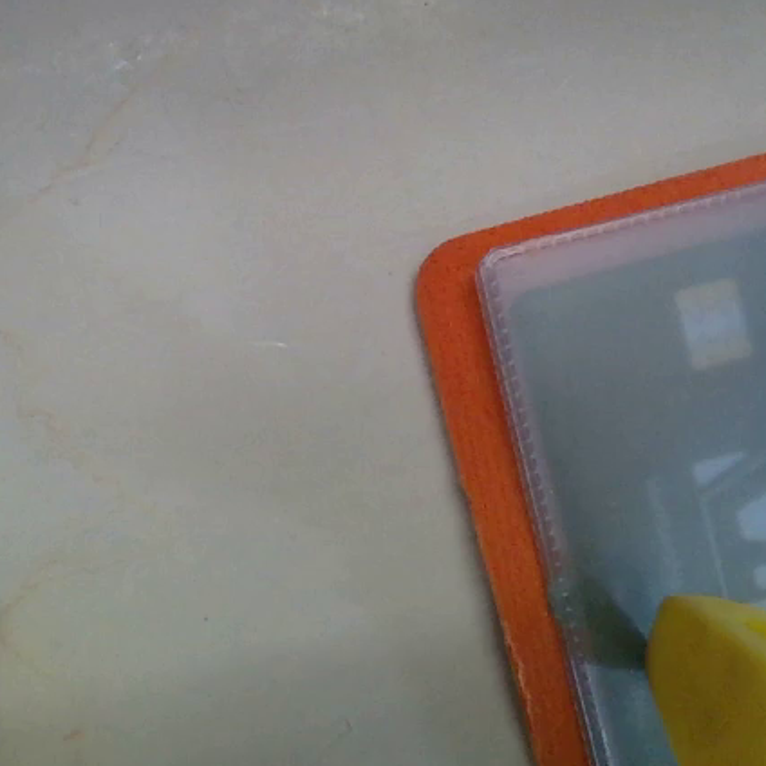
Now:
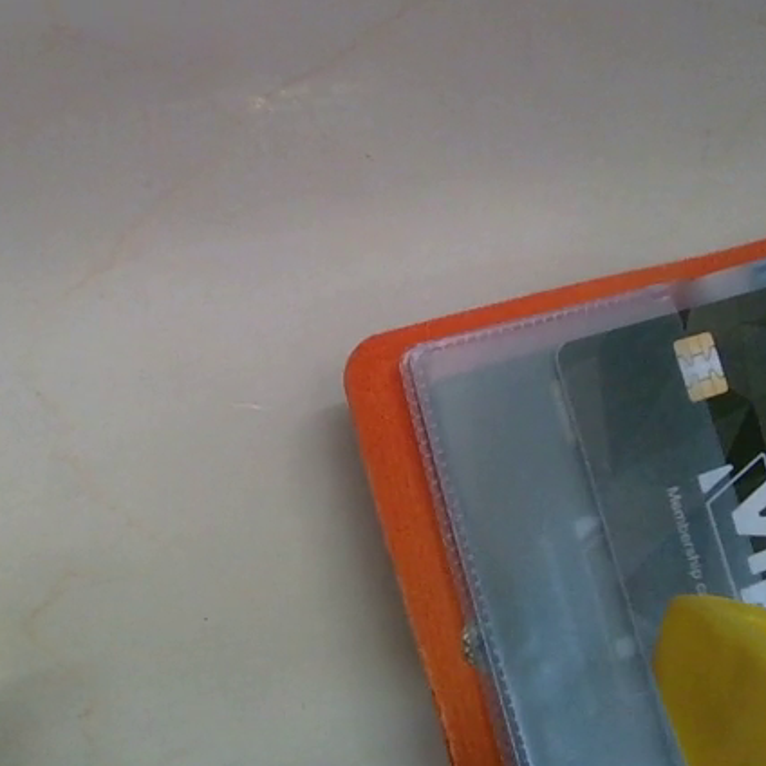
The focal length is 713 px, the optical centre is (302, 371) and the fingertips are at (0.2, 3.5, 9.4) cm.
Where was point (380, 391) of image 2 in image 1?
[455, 305]
